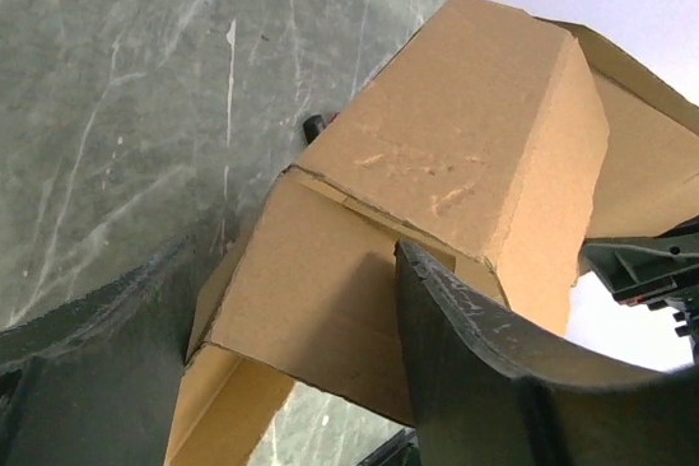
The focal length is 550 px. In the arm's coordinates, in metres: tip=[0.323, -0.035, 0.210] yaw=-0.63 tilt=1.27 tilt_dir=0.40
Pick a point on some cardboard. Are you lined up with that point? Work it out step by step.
Cardboard: pixel (471, 162)
Spot straight below the gripper: (295, 249)
Gap right in the image ≈ 0.054 m
Gap up in the image ≈ 0.027 m
Image right, in the arm's axes = (cos(yaw), sin(yaw)) = (cos(-0.63), sin(-0.63)) = (0.808, -0.589)
Image up, in the arm's axes = (-sin(yaw), cos(yaw)) = (0.589, 0.808)
Move = gap right × image right + gap up × image up = 0.054 × (0.808, -0.589) + 0.027 × (0.589, 0.808) = (0.060, -0.010) m
Goal = tip + move = (0.323, -0.035) + (0.060, -0.010) = (0.383, -0.045) m
Length of the move = √(0.060² + (-0.010)²) = 0.061 m
Lined up (within 0.02 m)? 0.061 ≥ 0.02, so no
